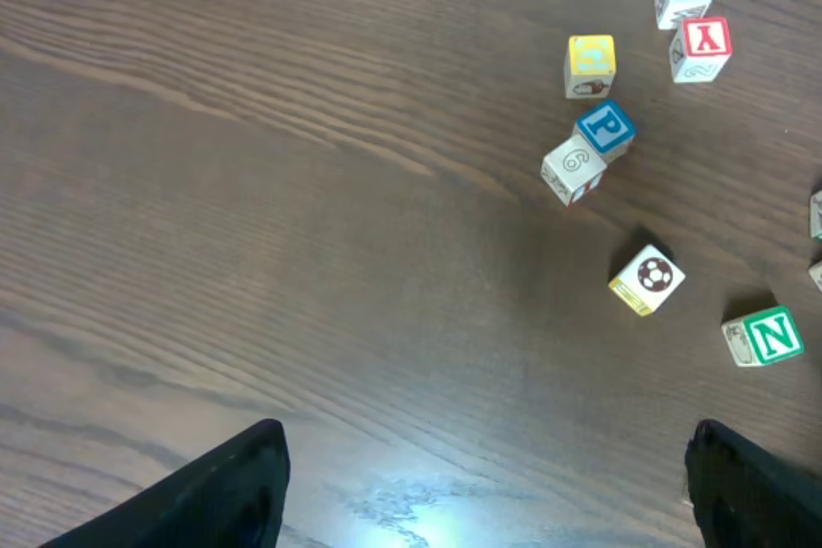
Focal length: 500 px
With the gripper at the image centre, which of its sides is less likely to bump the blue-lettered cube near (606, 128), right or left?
left
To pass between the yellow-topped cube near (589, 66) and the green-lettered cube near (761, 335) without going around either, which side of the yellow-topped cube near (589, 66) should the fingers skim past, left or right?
right
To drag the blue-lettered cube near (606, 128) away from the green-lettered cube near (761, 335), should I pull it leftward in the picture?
yes
